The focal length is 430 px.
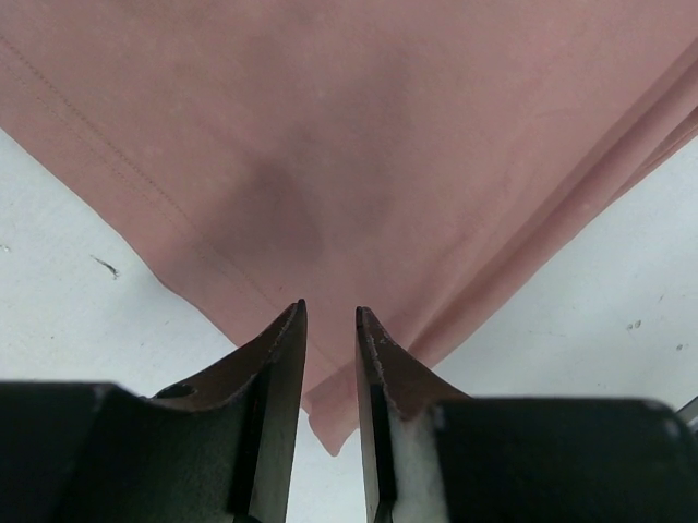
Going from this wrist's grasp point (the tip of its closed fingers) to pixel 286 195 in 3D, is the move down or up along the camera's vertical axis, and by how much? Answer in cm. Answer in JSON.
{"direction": "up", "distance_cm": 4.8}

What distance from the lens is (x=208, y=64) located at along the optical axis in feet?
0.55

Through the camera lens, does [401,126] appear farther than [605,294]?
No

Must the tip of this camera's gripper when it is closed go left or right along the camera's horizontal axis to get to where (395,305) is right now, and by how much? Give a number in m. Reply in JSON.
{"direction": "right", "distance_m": 0.030}

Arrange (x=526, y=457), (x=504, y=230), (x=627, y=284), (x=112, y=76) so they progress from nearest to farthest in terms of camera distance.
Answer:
(x=526, y=457) → (x=112, y=76) → (x=504, y=230) → (x=627, y=284)

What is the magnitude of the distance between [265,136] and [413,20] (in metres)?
0.08

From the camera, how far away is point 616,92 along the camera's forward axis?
0.652 ft

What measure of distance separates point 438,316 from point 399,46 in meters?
0.13

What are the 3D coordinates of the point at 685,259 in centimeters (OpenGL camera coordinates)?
(19.1, 0.3, -23.8)

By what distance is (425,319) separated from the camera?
21.4 cm

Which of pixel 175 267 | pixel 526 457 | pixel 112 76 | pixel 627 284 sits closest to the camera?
pixel 526 457

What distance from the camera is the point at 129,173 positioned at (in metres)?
0.18

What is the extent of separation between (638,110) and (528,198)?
2.60 inches

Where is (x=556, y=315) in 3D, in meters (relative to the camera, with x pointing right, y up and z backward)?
(0.117, -0.029, -0.237)

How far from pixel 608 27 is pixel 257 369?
0.689ft

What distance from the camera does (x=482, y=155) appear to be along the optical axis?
0.20m

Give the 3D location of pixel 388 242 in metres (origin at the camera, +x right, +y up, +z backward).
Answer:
(0.020, 0.010, -0.204)

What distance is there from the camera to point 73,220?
0.593ft

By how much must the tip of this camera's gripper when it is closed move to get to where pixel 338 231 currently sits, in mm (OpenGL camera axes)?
(2, 33, -50)

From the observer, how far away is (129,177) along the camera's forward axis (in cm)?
17.7

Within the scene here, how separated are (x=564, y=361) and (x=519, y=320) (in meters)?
0.04

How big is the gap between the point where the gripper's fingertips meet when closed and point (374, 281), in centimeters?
6.4

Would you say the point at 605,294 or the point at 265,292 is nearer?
the point at 265,292

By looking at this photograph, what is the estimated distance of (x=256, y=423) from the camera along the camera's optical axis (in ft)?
0.26

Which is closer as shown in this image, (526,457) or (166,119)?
(526,457)

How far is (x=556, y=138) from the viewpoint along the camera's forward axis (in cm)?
20.2

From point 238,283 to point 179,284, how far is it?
2.7 centimetres
